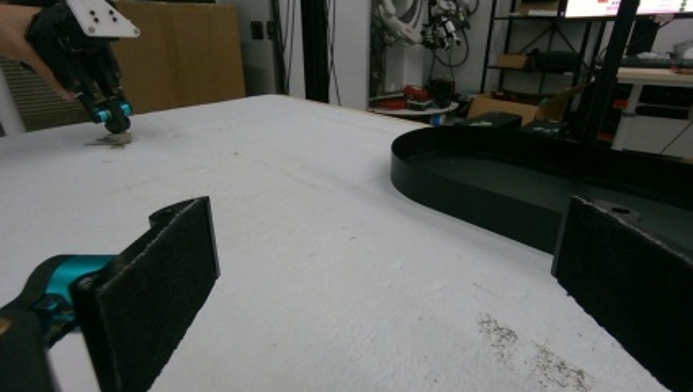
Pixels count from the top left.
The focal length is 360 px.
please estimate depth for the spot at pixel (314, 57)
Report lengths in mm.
1507 mm.

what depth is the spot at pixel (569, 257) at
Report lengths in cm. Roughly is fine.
9 cm.

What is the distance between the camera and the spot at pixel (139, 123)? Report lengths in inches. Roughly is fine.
22 in.

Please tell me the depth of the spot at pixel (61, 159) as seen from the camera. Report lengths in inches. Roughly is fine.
16 in.

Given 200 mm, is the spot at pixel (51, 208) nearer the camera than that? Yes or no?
No.

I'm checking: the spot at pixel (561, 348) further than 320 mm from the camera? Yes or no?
No.

